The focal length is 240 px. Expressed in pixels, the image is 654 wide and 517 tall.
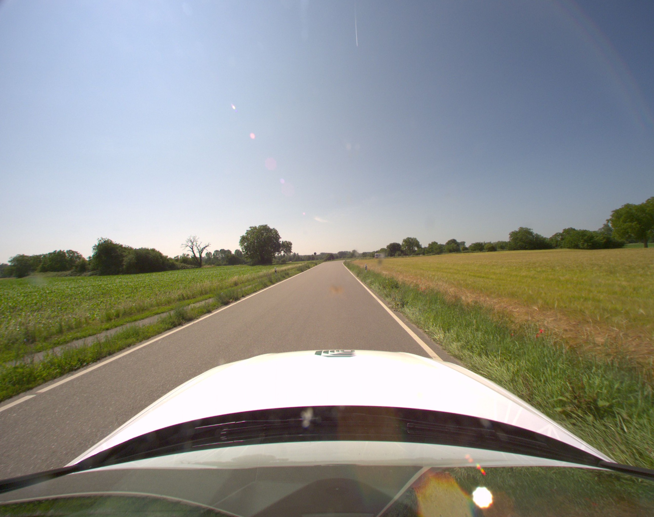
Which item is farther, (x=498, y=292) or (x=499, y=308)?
(x=498, y=292)

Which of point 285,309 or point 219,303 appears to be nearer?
point 285,309

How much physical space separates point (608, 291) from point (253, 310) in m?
12.5

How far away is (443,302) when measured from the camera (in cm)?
680

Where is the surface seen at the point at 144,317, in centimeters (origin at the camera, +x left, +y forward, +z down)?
(764, 997, 245)

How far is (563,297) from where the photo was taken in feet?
24.6

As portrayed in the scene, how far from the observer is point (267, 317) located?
21.6 ft

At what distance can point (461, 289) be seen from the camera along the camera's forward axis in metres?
9.05

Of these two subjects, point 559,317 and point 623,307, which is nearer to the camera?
point 559,317

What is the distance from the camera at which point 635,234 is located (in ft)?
240

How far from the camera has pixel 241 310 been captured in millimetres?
7969

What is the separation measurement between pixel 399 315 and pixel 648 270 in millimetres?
15554

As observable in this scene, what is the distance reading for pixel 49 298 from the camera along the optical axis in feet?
64.9

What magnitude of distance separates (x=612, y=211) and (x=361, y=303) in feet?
373

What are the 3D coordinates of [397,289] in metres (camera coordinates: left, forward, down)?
(-2.32, 8.70, 1.15)

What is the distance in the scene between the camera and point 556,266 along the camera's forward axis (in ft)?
61.0

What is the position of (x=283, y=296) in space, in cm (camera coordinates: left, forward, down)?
(203, 1033, 165)

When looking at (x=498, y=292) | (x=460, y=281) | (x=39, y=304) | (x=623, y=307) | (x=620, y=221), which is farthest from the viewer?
(x=620, y=221)

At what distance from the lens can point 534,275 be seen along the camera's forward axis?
14.0m

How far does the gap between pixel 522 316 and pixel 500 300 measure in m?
1.79

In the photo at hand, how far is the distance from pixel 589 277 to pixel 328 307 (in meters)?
13.3

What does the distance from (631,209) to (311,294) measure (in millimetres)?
111151

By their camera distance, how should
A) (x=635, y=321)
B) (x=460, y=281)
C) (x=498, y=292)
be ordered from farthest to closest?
1. (x=460, y=281)
2. (x=498, y=292)
3. (x=635, y=321)
